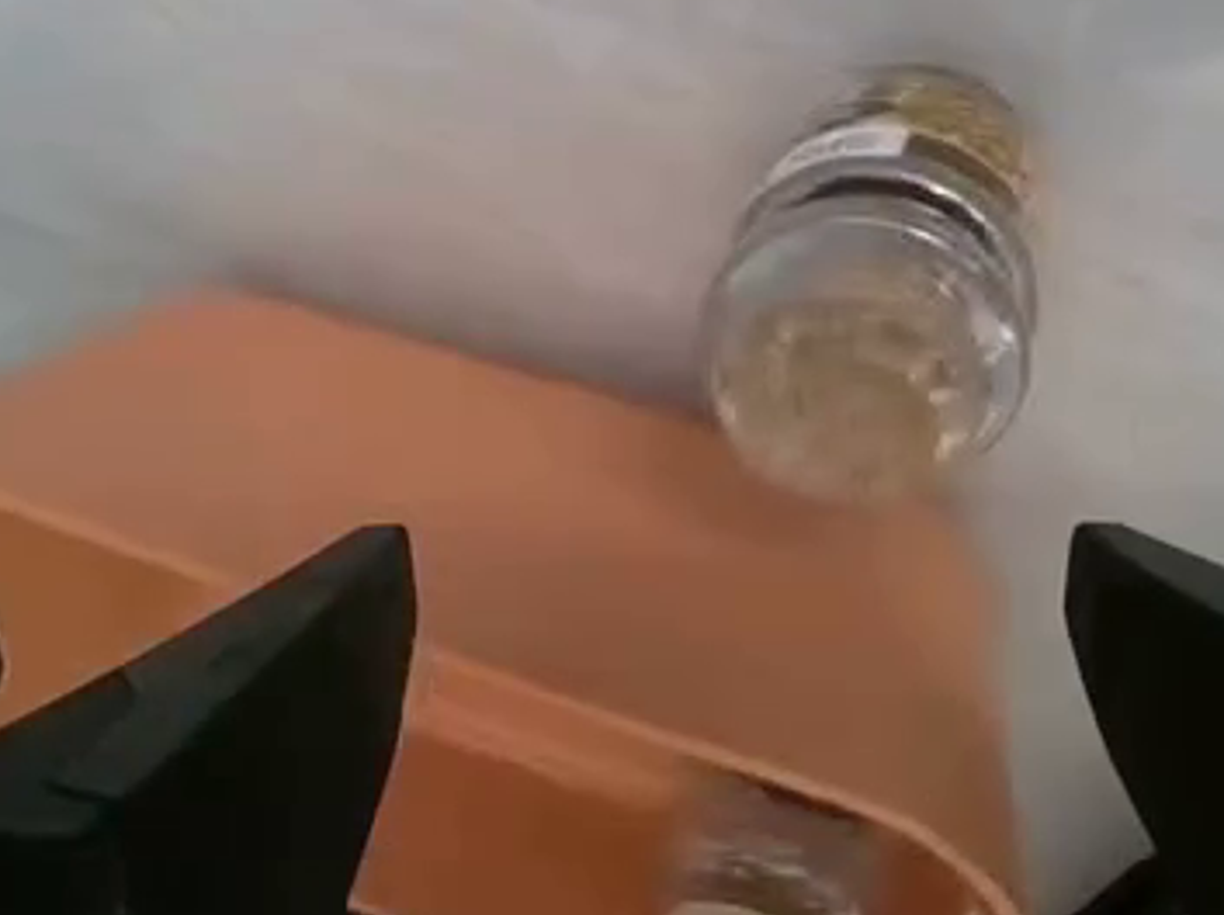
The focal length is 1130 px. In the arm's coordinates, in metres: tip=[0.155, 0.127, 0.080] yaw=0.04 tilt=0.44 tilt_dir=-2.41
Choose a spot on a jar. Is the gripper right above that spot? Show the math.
Jar: pixel (868, 317)
Where the gripper would land: (810, 412)
Error right in the picture: about 0.004 m
Error up in the picture: about 0.012 m
Picture right, in the arm's axes = (cos(yaw), sin(yaw)) = (cos(0.04), sin(0.04)) = (0.999, 0.040)
Picture up, in the arm's axes = (-sin(yaw), cos(yaw)) = (-0.040, 0.999)
Move = error right * picture right + error up * picture up = 0.004 * (0.999, 0.040) + 0.012 * (-0.040, 0.999) = (0.004, 0.012) m
New position = tip + move = (0.155, 0.127) + (0.004, 0.012) = (0.159, 0.139) m
Distance to move = sqrt(0.004^2 + 0.012^2) = 0.013 m
Lined up (within 0.02 m)? 0.013 < 0.02, so yes
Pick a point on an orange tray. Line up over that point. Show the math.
Orange tray: pixel (688, 622)
Where the gripper would land: (810, 412)
Error right in the picture: about -0.015 m
Error up in the picture: about -0.045 m
Picture right, in the arm's axes = (cos(yaw), sin(yaw)) = (cos(0.04), sin(0.04)) = (0.999, 0.040)
Picture up, in the arm's axes = (-sin(yaw), cos(yaw)) = (-0.040, 0.999)
Move = error right * picture right + error up * picture up = -0.015 * (0.999, 0.040) + (-0.045) * (-0.040, 0.999) = (-0.013, -0.046) m
New position = tip + move = (0.155, 0.127) + (-0.013, -0.046) = (0.142, 0.081) m
Distance to move = sqrt((-0.013)^2 + (-0.046)^2) = 0.048 m
Lined up to begin with (within 0.02 m)? 0.048 >= 0.02, so no
